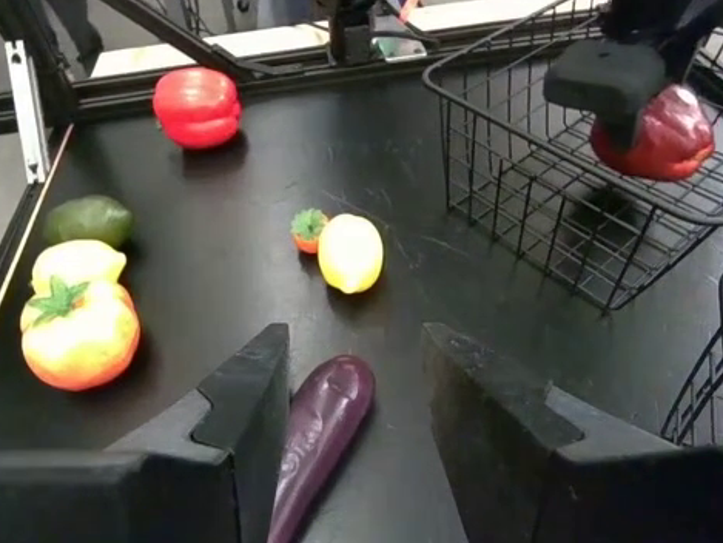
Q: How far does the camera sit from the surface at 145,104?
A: 59.2 centimeters from the camera.
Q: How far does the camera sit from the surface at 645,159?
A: 40.4 centimeters from the camera.
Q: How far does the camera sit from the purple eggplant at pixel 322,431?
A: 28.8 centimeters from the camera.
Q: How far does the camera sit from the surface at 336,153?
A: 52.3 centimeters from the camera.
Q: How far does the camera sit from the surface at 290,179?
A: 49.8 centimeters from the camera.
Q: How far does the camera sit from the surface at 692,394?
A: 32.3 centimeters from the camera.
